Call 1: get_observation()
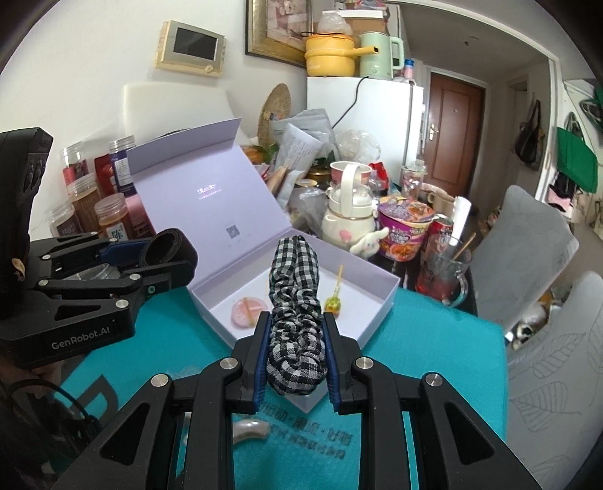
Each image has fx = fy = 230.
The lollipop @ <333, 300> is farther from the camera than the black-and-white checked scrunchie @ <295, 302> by twenty-two centimetres.
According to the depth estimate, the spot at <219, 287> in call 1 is thirty-five centimetres from the camera.
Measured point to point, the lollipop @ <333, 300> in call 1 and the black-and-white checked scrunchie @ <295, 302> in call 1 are twenty-three centimetres apart.
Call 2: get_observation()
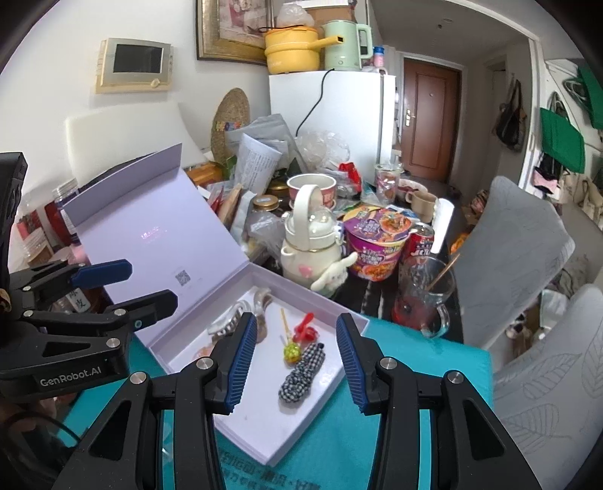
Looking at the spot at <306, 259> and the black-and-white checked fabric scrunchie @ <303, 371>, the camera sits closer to the black-and-white checked fabric scrunchie @ <303, 371>.
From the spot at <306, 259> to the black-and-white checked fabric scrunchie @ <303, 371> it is sixteen centimetres.
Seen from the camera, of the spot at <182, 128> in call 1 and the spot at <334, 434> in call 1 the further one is the spot at <182, 128> in call 1.
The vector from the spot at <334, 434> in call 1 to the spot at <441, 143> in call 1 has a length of three hundred eighty-nine centimetres.
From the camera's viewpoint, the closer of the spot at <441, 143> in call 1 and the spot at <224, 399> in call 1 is the spot at <224, 399> in call 1.
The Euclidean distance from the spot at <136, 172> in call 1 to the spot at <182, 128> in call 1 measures twenty-seven centimetres.
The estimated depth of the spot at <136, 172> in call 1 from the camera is thirty centimetres.
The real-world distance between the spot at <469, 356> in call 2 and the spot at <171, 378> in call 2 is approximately thirty-eight centimetres.
